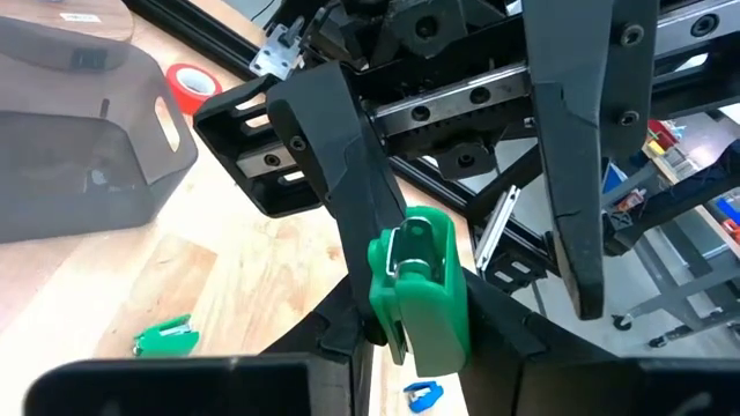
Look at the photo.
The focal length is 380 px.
### How wide does the green stapler at column 419, row 295 measure? Reply in plain English.
roughly 2.1 cm

